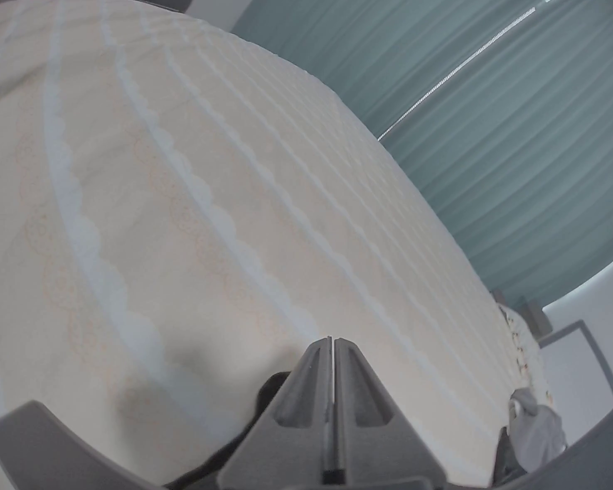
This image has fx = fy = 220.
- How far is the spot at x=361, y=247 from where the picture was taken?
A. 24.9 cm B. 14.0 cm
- A
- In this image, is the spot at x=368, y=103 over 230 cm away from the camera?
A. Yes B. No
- B
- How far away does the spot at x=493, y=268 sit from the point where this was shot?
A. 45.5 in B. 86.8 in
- A
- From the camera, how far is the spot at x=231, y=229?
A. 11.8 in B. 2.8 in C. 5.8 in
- C
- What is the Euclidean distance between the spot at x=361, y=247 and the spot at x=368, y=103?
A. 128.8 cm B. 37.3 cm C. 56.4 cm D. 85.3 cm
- A
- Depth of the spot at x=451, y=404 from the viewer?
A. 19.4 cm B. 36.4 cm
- A
